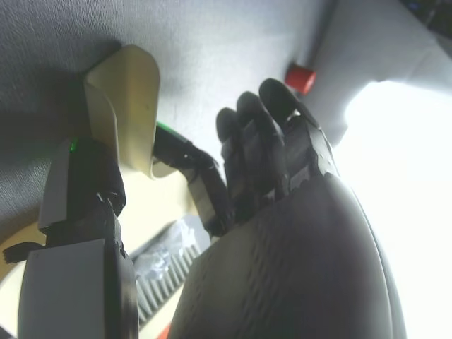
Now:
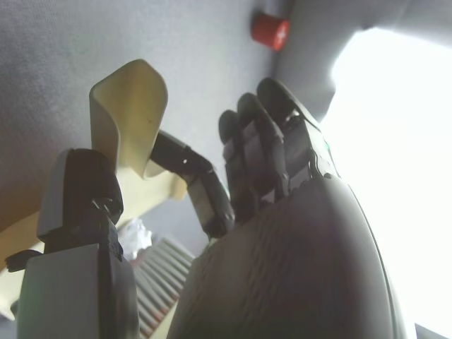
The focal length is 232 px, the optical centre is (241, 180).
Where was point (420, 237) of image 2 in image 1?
[418, 258]
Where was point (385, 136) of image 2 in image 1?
[390, 167]
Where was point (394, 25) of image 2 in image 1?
[402, 80]
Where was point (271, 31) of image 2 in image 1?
[303, 79]
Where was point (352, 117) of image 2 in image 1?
[361, 149]
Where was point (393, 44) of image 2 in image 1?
[400, 94]
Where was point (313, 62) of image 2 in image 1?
[331, 102]
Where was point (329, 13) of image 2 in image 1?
[348, 65]
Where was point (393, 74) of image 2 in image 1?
[400, 118]
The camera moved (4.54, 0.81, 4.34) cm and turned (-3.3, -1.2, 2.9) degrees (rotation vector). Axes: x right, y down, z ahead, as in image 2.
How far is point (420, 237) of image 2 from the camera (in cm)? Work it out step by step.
Match in image 1: (418, 258)
Lens distortion: small
Without the rotation = (418, 258) rotated by (3.3, 1.2, -2.9) degrees = (426, 235)
Disparity in x = 426 - 420 = 6 px, too small to triangulate
Depth by eye: about 42.1 cm
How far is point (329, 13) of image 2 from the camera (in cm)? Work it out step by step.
Match in image 1: (348, 65)
Lens distortion: small
Without the rotation = (348, 65) rotated by (3.3, 1.2, -2.9) degrees = (351, 41)
Disparity in y = 41 - 13 = 28 px
Pixels from centre = 41 - 180 = -139 px
Depth = (focal length * move down - pixels from centre * move ahead) / disparity = (232 * 0.81 - (-139) * 4.34) / 28 = (187.92 - (-603.26)) / 28 = 791.18 / 28 = 28.3 cm
